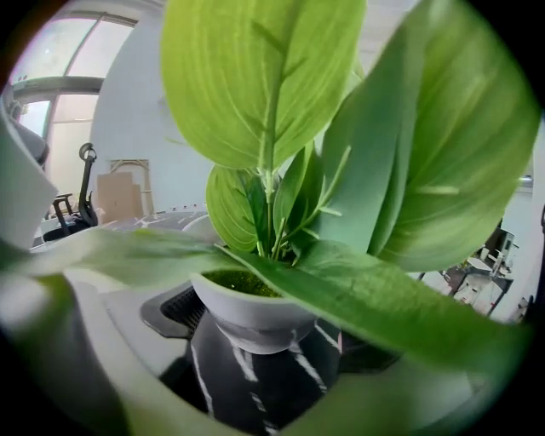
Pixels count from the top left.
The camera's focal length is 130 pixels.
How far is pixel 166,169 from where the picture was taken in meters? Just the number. 2.08
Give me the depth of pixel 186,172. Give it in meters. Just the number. 2.50
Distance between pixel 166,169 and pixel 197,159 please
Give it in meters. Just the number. 0.81
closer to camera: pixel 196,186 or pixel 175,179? pixel 175,179
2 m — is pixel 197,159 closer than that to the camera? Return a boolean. false
